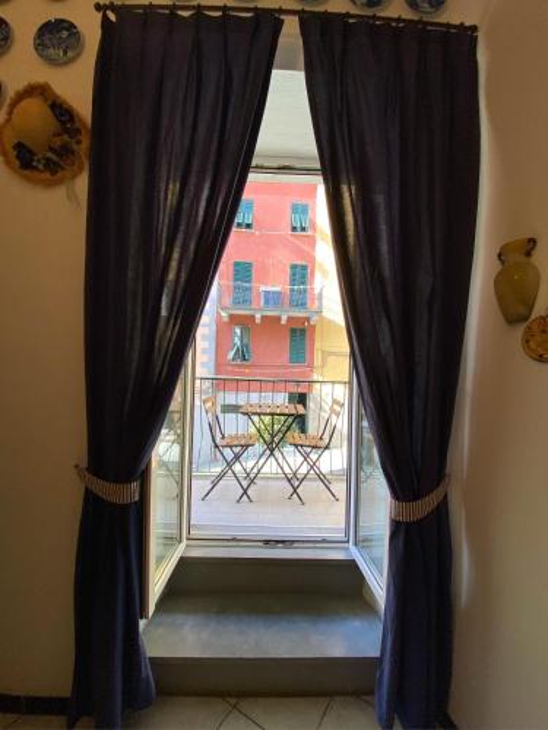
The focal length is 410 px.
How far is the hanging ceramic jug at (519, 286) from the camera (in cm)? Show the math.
Endpoints: (516, 239), (516, 325)
Real size ≈ 24.5 cm
Size in pixels = 325 − 239 = 86 px
Depth = focal length × real size ÷ size in pixels = 410 × 24.5 ÷ 86 = 116.8 cm
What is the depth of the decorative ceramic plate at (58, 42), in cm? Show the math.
Endpoints: (32, 42), (84, 42)
Real size ≈ 17.8 cm
Size in pixels = 84 − 32 = 52 px
Depth = focal length × real size ÷ size in pixels = 410 × 17.8 ÷ 52 = 140.3 cm
